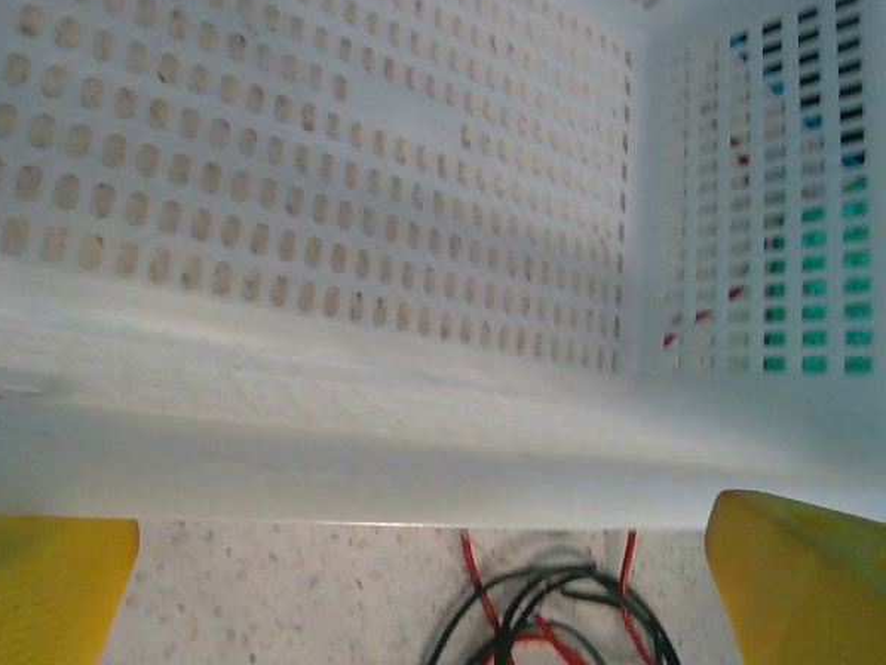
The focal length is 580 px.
### Along the approach vector, what's the offset from the TCP to the white basket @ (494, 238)?
Roughly 6.4 inches.

### Test item: indicate whether the white basket is located left or right of the gripper.
Right.

